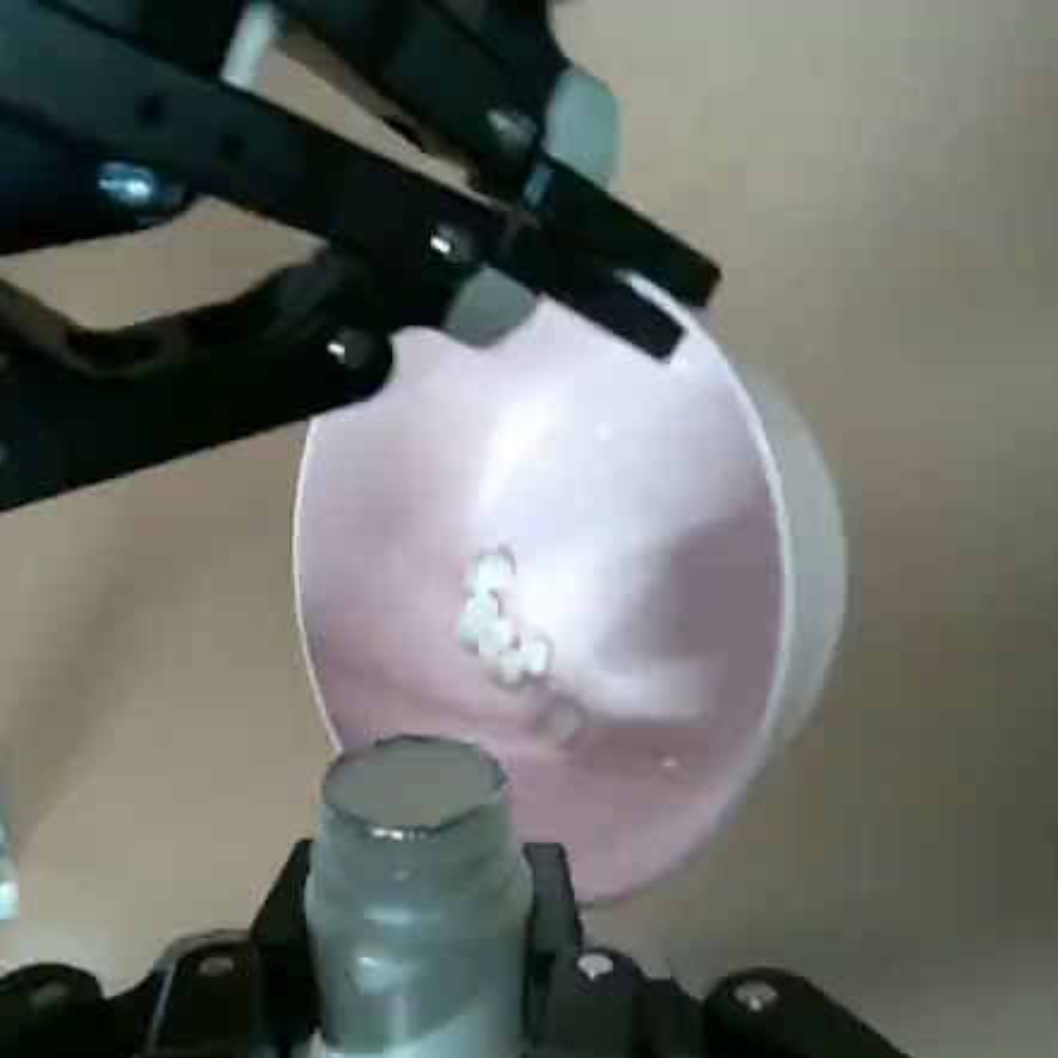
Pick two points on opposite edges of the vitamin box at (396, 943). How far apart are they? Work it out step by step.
Real span ≈ 2.8 cm
Opposite edges: (309, 943), (525, 943)
Apparent span = 525 - 309 = 216 px
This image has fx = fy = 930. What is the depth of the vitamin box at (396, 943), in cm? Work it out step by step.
Depth = focal length × real span / apparent span = 930 × 2.8 / 216 = 12.1 cm
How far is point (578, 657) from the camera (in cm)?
20.6
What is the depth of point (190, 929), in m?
0.45
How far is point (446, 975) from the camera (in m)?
0.12
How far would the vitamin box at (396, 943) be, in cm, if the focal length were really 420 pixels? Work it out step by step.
Depth = focal length × real span / apparent span = 420 × 2.8 / 216 = 5.4 cm
